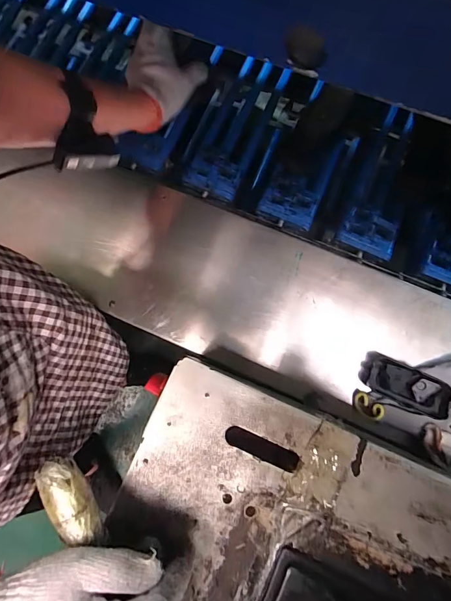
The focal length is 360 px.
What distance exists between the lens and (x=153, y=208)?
1.922ft

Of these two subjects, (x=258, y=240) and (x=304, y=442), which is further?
(x=258, y=240)

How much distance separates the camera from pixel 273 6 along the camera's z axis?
0.695 ft

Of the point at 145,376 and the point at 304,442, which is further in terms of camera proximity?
the point at 145,376

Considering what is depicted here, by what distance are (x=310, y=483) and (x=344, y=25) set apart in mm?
378

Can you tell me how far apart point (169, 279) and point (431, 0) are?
0.45m

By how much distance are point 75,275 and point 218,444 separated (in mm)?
360

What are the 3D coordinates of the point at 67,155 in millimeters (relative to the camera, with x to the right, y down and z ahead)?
(-168, -154, 383)

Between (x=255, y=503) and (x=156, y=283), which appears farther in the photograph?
(x=156, y=283)

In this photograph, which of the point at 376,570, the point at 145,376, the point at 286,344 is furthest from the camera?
the point at 145,376

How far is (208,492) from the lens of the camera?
0.37 m

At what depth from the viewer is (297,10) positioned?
0.679 ft

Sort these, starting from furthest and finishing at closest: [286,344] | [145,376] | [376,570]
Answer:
1. [145,376]
2. [286,344]
3. [376,570]

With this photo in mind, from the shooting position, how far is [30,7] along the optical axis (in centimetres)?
76.4

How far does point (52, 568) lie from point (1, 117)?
14.95 inches

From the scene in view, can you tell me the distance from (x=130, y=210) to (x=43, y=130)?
21.7cm

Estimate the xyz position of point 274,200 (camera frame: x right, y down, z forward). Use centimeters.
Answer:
(8.3, -17.0, 61.5)

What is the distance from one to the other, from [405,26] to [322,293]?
393mm

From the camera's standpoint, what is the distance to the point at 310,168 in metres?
0.60

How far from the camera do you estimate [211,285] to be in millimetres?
565

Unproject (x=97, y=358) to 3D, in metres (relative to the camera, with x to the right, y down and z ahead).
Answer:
(-0.194, 0.087, 0.555)

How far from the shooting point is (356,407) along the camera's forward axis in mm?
521

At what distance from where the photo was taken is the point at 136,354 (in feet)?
3.70
